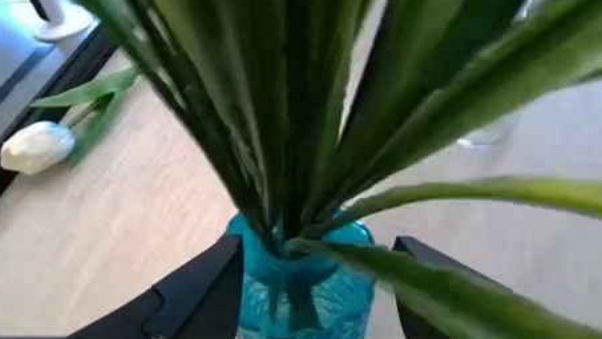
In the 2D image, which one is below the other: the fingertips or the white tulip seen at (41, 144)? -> the fingertips
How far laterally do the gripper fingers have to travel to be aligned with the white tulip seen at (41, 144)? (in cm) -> left by 18.2 cm
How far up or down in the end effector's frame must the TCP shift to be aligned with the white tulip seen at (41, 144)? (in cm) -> down by 2.7 cm
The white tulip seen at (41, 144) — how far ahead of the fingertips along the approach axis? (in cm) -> roughly 19.5 cm
